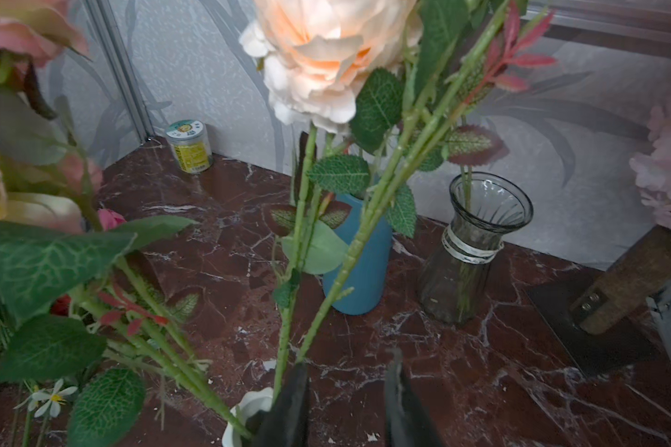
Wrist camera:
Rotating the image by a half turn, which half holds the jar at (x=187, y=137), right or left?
right
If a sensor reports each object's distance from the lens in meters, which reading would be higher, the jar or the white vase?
the jar
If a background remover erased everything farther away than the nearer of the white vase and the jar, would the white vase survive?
yes
